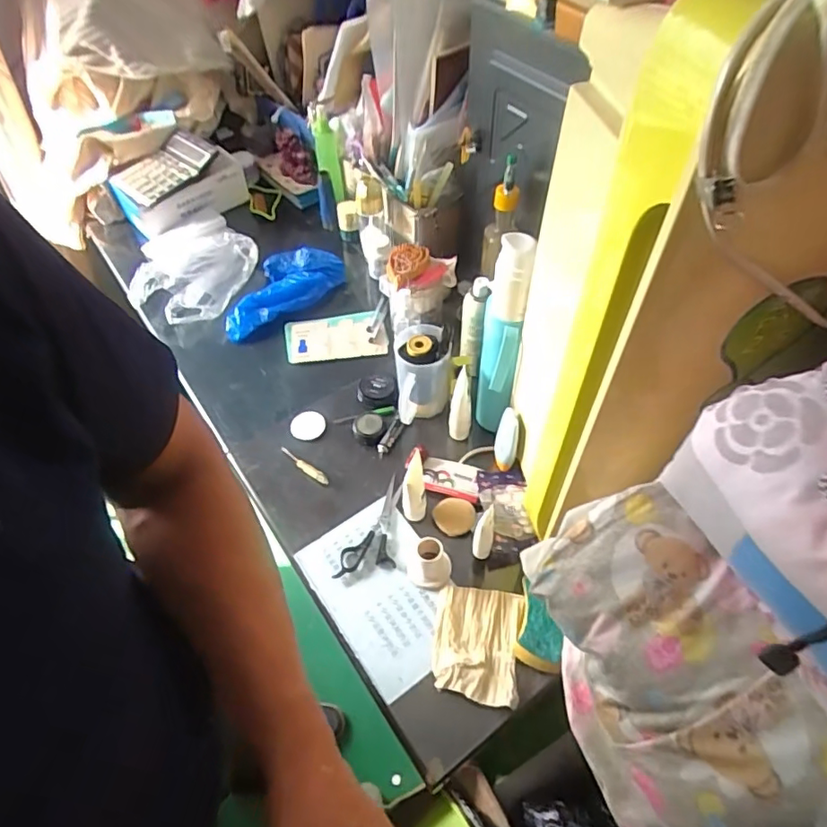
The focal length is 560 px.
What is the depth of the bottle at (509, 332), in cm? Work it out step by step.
Edge pixels: (518, 232), (485, 430)
Actual size ≈ 24.6 cm
Size in pixels = sqrt((518 - 485)^2 + (430 - 232)^2) = 201 px
Distance from the camera = focal length * actual size / size in pixels = 560 * 24.6 / 201 = 68.5 cm
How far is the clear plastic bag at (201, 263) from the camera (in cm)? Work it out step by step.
Edge pixels: (136, 269), (254, 269)
Actual size ≈ 21.4 cm
Size in pixels = 254 - 136 = 118 px
Distance from the camera = focal length * actual size / size in pixels = 560 * 21.4 / 118 = 101.6 cm
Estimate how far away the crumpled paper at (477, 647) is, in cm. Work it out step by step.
Edge pixels: (481, 589), (481, 705)
Actual size ≈ 13.0 cm
Size in pixels = 705 - 589 = 116 px
Distance from the camera = focal length * actual size / size in pixels = 560 * 13.0 / 116 = 62.8 cm
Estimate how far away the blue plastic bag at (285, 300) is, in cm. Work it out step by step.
Edge pixels: (225, 321), (343, 262)
Actual size ≈ 22.8 cm
Size in pixels = sqrt((343 - 225)^2 + (321 - 262)^2) = 132 px
Distance from the camera = focal length * actual size / size in pixels = 560 * 22.8 / 132 = 96.7 cm
